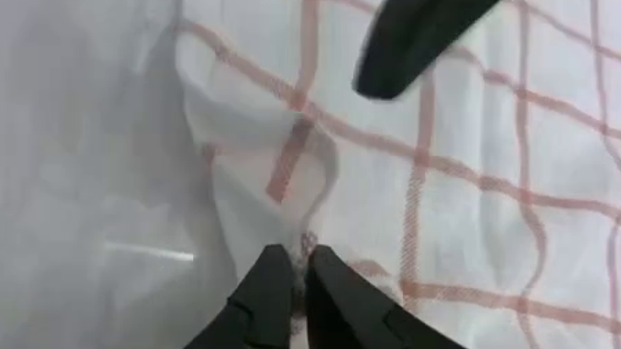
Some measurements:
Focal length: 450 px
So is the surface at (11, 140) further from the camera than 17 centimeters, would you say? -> no
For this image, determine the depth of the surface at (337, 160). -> about 17 centimeters
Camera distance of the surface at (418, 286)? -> about 17 centimeters
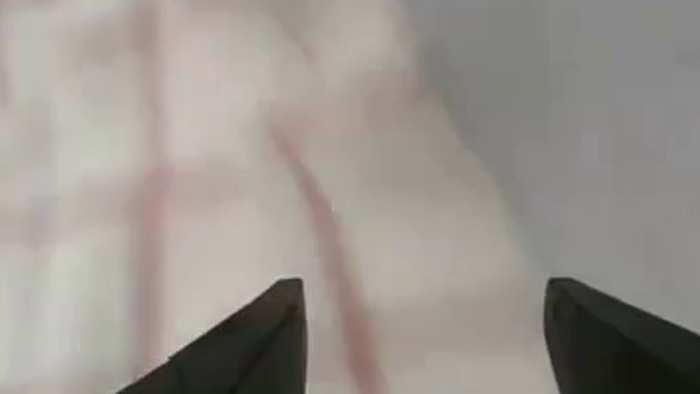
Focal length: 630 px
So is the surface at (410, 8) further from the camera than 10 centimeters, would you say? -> yes
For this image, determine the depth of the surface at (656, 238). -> about 17 centimeters
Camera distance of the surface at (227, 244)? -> about 19 centimeters
